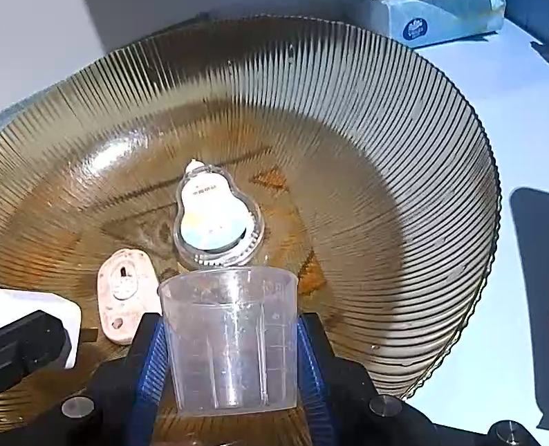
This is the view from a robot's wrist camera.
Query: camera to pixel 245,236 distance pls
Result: about 216 millimeters
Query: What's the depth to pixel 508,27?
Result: about 354 millimeters
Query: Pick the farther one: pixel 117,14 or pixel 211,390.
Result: pixel 117,14
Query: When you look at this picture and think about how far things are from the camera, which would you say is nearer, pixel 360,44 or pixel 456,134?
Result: pixel 456,134
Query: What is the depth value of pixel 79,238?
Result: about 249 millimeters
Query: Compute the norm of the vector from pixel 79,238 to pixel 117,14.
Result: about 212 millimeters
